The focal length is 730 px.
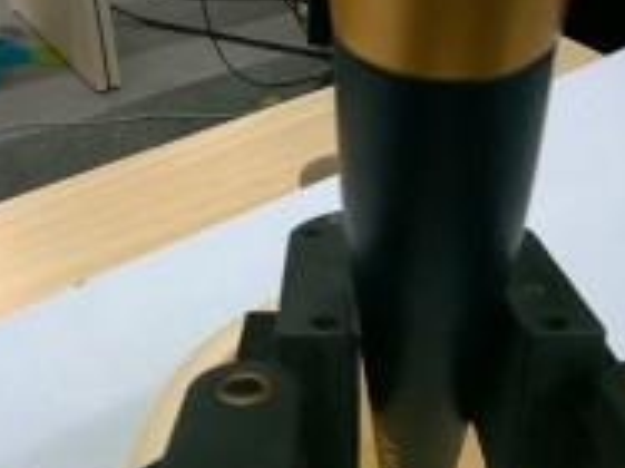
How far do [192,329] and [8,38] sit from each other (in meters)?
1.80

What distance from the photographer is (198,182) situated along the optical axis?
0.39m

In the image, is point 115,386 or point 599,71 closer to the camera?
point 115,386

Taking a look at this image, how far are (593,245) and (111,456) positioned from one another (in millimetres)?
221

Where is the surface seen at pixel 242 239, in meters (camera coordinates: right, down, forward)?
(-0.031, 0.002, 0.323)

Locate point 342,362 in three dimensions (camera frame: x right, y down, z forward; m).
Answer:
(0.003, 0.014, 0.077)

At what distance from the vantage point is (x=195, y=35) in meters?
1.98

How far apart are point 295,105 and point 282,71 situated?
1.41 metres

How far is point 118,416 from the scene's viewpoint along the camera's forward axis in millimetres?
253

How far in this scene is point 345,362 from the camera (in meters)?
0.08

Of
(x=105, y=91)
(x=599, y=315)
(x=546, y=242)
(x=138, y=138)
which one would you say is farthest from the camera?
(x=105, y=91)

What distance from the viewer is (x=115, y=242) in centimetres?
35.3

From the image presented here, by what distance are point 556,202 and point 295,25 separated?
5.742 ft

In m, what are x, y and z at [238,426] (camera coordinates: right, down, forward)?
(-0.007, 0.017, 0.066)

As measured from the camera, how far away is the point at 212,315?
0.29m

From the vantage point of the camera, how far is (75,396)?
0.850 feet

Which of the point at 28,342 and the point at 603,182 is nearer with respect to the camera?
the point at 28,342

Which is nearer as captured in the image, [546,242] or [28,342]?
[28,342]

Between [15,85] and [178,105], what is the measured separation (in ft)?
1.32

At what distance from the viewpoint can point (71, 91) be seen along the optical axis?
1.74 meters

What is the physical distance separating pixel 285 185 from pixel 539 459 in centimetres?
31.7

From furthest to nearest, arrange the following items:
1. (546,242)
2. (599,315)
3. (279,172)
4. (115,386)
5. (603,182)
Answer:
(279,172) > (603,182) > (546,242) > (599,315) > (115,386)

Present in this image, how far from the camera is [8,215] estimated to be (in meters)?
0.36
